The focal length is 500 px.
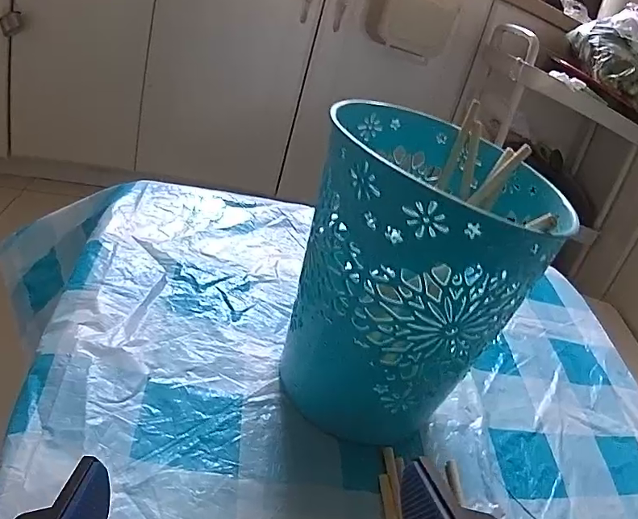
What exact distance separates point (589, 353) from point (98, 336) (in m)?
0.427

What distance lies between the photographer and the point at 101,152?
117.7cm

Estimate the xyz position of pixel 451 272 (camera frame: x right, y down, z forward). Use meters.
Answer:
(0.053, 0.004, 0.193)

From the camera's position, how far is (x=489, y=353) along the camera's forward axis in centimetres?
37.7

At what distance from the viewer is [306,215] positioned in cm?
46.6

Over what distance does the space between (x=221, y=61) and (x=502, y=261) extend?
41.08 inches

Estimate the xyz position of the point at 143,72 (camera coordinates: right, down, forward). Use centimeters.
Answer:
(-39.6, -45.8, 107.3)

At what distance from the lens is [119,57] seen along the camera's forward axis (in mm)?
1046

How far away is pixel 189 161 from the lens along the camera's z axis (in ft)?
3.976

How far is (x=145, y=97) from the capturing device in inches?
43.61

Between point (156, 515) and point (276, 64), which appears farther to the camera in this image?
point (276, 64)

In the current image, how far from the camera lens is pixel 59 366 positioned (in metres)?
0.239

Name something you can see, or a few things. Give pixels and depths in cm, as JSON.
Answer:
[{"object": "teal bucket", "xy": [417, 295], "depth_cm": 20.4}]

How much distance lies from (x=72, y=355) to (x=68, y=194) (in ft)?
3.604

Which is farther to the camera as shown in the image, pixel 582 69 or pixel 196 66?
pixel 196 66

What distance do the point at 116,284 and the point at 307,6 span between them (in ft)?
3.053

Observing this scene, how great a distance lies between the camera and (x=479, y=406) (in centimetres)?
32.2

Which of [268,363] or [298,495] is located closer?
[298,495]
